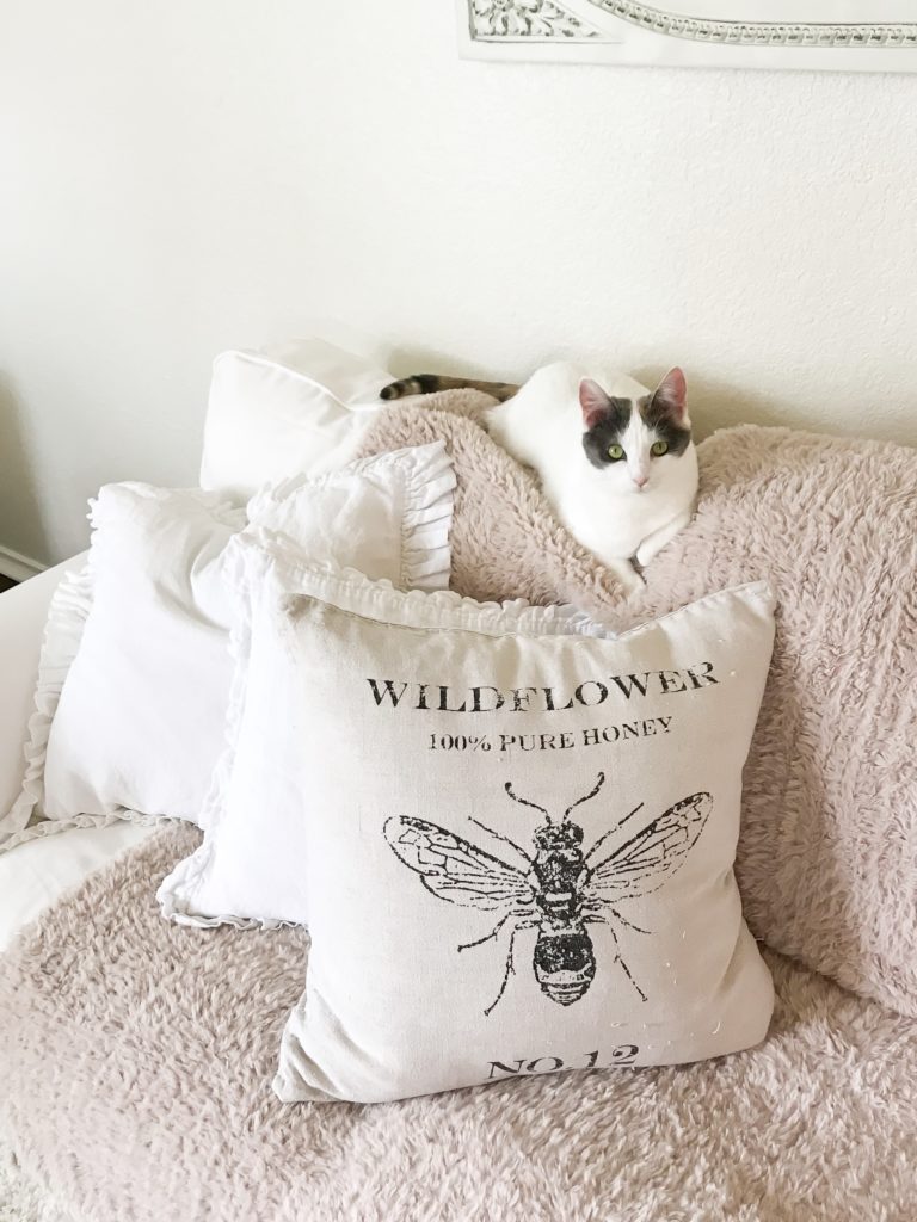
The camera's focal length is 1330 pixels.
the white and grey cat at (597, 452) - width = 0.23 metres.
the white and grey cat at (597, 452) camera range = 1.60 metres.
